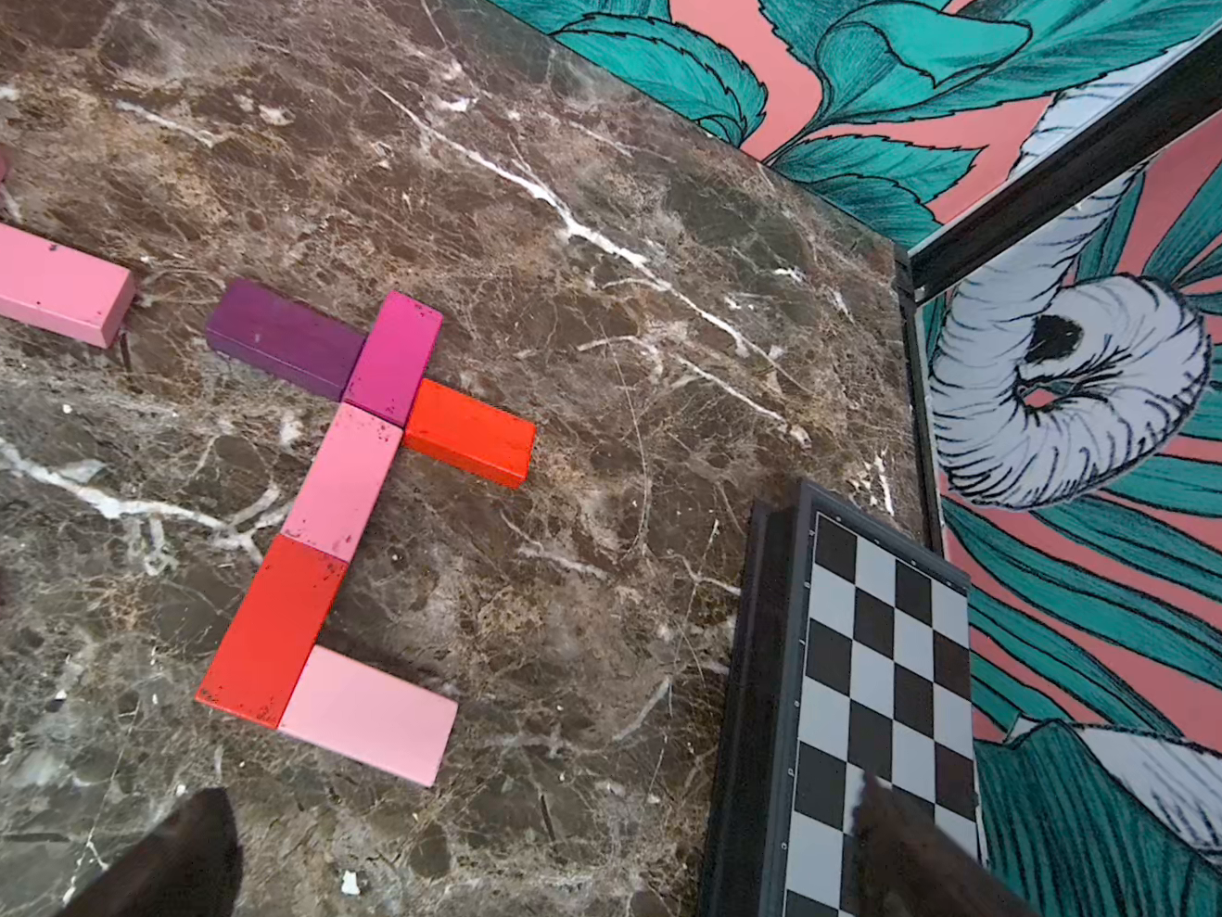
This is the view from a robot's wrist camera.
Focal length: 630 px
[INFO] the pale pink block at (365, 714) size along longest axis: 6.0 cm.
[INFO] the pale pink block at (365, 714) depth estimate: 23.5 cm.
